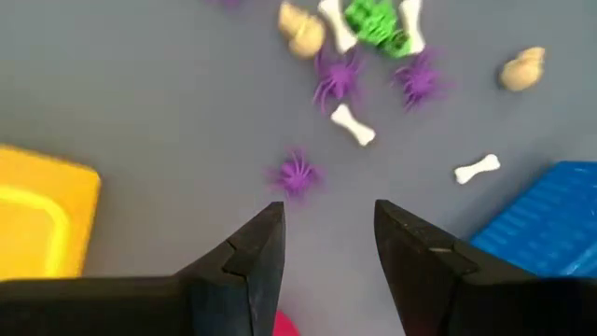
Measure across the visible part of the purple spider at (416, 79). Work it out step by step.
Physical span ≈ 2.1 cm
Edges: (410, 64), (426, 99)
Apparent span = √((426 − 410)² + (99 − 64)²) = 38 px
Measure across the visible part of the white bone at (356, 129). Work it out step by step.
Physical span ≈ 2.4 cm
Edges: (336, 110), (369, 141)
Apparent span = √((369 − 336)² + (141 − 110)²) = 45 px
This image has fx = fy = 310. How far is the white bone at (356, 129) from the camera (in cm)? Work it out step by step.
Distance = focal length × physical span ÷ apparent span = 310 × 2.4 ÷ 45 = 16.5 cm
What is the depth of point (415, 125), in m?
0.163
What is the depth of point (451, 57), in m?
0.156
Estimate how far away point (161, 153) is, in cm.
14.7
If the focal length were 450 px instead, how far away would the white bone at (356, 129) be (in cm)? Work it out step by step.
Distance = focal length × physical span ÷ apparent span = 450 × 2.4 ÷ 45 = 24.0 cm
